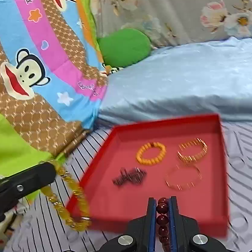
the camera and pixel (251, 213) less than 40 cm apart? Answer: yes
the camera and pixel (47, 36) less than 34 cm apart? Answer: no
the camera and pixel (217, 84) less than 30 cm apart? Answer: no
the camera and pixel (38, 94) less than 100 cm apart? Answer: yes
the camera and pixel (9, 92) less than 100 cm apart? Answer: yes
